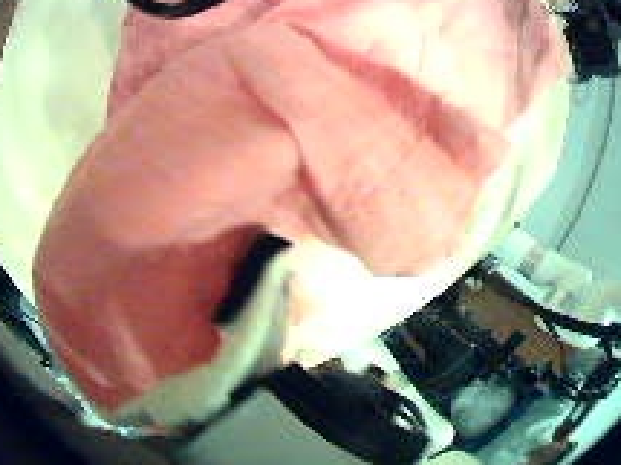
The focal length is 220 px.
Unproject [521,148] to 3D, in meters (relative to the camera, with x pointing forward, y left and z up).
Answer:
(0.254, -0.360, 0.104)

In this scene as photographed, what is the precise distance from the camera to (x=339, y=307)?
0.948 ft

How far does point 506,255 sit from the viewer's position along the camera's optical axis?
448 mm

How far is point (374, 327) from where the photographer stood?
15.29 inches

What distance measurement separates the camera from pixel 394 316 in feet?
1.28

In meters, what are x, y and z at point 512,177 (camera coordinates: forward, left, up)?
(0.291, -0.361, 0.062)

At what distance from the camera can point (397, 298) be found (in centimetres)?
34.6

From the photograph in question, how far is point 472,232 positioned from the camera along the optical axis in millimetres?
325

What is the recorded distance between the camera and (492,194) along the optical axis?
0.28m

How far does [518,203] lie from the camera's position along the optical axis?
374 millimetres

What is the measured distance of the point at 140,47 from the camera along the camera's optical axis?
0.213 feet
